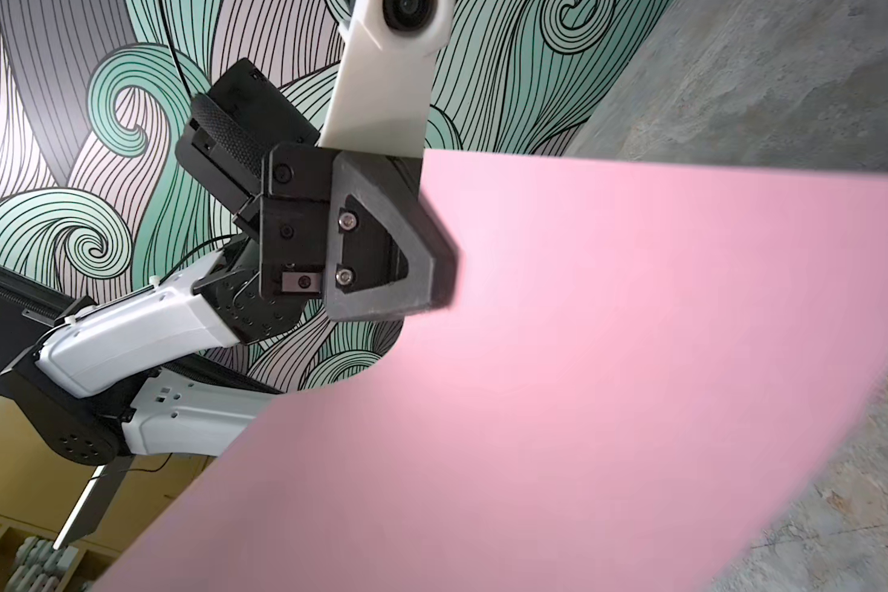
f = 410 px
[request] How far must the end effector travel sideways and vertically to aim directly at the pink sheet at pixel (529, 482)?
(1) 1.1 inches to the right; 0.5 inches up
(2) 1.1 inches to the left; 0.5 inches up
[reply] 1
